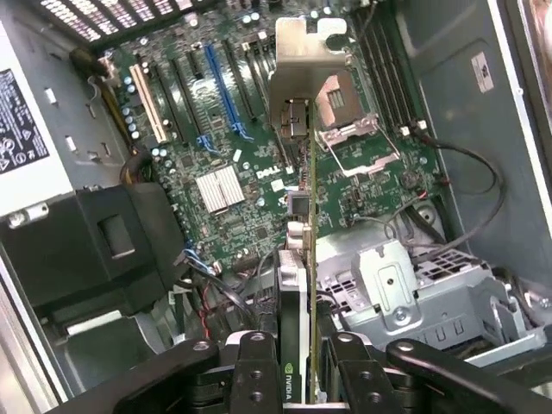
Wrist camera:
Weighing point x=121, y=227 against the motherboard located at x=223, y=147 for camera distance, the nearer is point x=121, y=227.
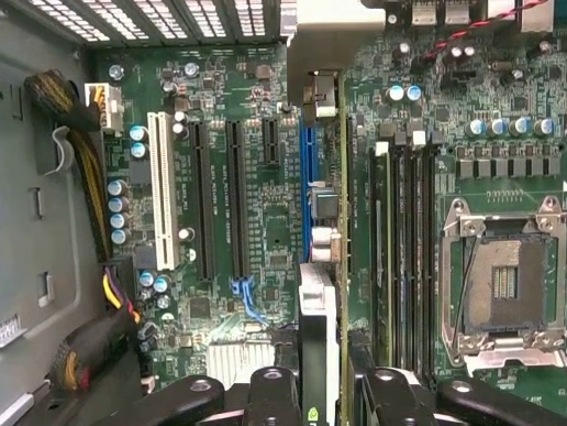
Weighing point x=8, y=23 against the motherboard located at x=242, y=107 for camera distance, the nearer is point x=8, y=23.
